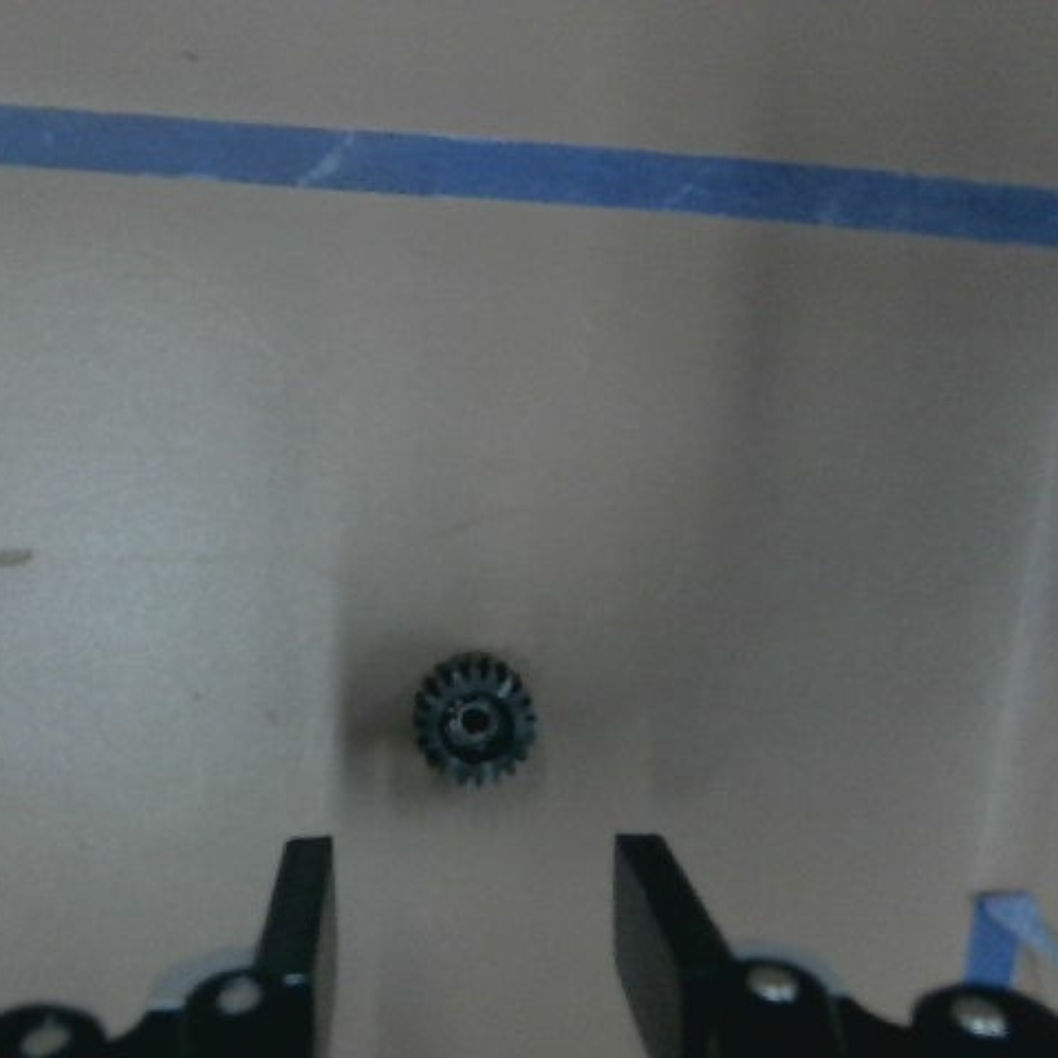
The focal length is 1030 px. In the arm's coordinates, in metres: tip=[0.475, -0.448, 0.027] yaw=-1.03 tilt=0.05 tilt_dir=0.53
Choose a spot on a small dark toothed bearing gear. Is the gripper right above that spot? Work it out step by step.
Small dark toothed bearing gear: pixel (472, 717)
Spot straight below the gripper: (460, 824)
Offset right in the picture ≈ 0.003 m
Offset up in the picture ≈ 0.023 m
Picture right, in the arm's axes = (cos(yaw), sin(yaw)) = (cos(-1.03), sin(-1.03)) = (0.515, -0.857)
Picture up, in the arm's axes = (-sin(yaw), cos(yaw)) = (0.857, 0.515)
Move = offset right * picture right + offset up * picture up = 0.003 * (0.515, -0.857) + 0.023 * (0.857, 0.515) = (0.021, 0.009) m
Target = tip + move = (0.475, -0.448) + (0.021, 0.009) = (0.496, -0.439) m
Distance to move = sqrt(0.021^2 + 0.009^2) = 0.023 m
Lined up (within 0.02 m)? 0.023 >= 0.02, so no
